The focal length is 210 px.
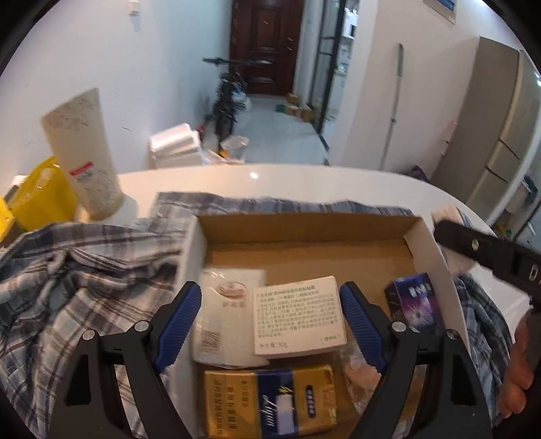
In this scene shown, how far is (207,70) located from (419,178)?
2434 mm

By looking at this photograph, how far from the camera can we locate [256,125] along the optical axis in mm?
2281

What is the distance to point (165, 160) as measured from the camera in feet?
3.45

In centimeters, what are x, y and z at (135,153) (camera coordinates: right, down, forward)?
(-71.6, -39.5, 88.8)

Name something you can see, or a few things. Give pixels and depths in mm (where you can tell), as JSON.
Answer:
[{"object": "plaid shirt", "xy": [68, 277]}, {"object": "gold pack", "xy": [271, 398], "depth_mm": 101}, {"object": "white labelled carton", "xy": [299, 316], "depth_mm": 114}, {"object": "purple box", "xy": [416, 301], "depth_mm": 149}, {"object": "white tissue pack", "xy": [220, 321], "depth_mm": 132}, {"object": "tall cream tube", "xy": [85, 155]}]

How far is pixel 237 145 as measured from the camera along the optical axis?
1.37 meters

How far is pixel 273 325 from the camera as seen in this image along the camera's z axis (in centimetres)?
11.1

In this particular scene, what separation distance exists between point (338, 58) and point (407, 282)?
7.676ft

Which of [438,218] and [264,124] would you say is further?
[264,124]

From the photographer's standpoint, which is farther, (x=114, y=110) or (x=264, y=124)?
(x=264, y=124)

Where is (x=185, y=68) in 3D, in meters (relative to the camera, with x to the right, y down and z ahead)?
(-0.715, -1.340, 1.255)

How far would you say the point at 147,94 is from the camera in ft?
2.79

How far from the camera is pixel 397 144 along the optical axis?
48.09 inches

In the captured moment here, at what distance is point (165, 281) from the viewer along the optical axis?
0.17 metres

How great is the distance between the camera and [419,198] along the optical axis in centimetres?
31.5

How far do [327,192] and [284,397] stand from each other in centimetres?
25.8

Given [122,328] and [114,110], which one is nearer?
[122,328]

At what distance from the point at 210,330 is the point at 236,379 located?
0.04 metres
